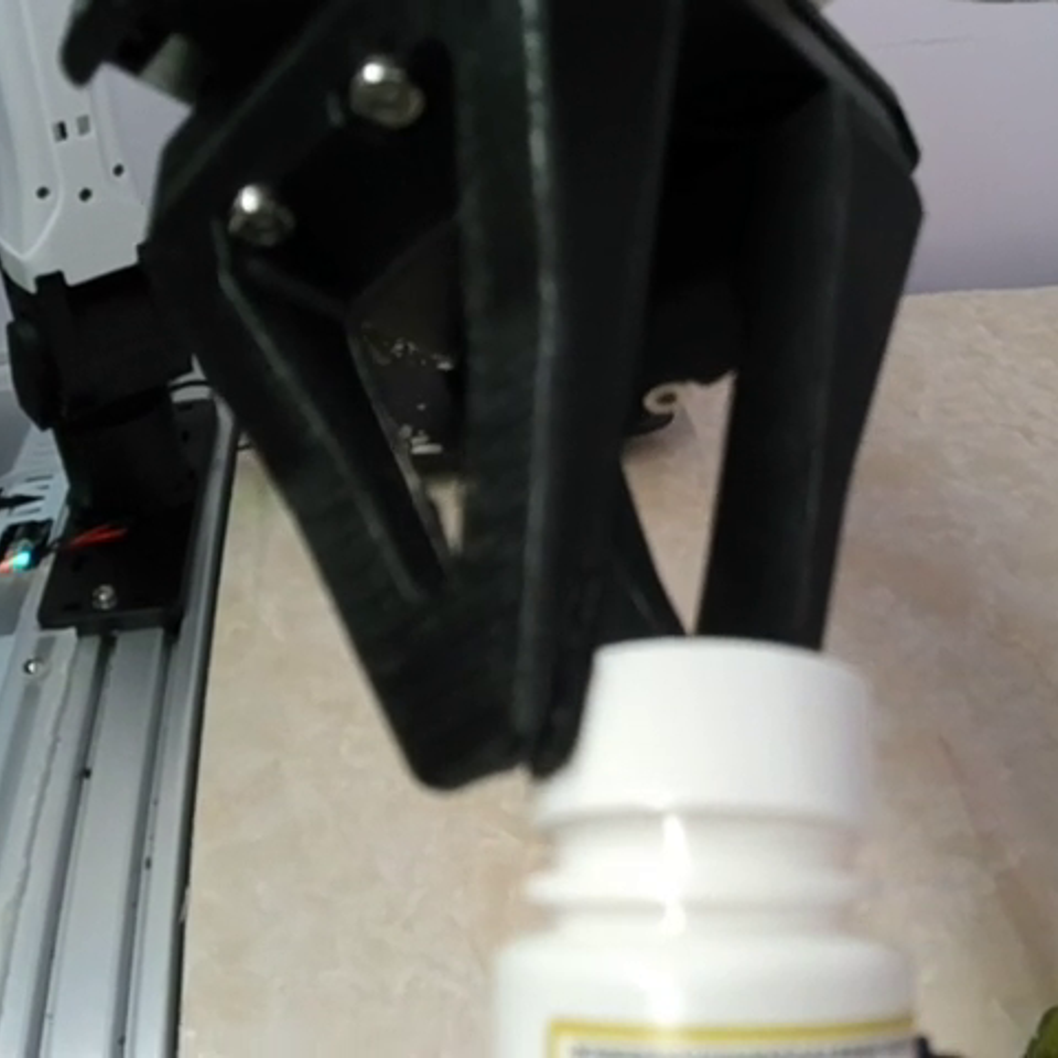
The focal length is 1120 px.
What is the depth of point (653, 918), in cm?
7.5
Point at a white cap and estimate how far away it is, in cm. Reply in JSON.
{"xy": [699, 726], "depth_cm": 8.0}
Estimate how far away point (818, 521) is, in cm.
10.4
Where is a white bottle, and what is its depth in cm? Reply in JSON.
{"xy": [704, 814], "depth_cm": 7.8}
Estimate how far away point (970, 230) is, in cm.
84.4
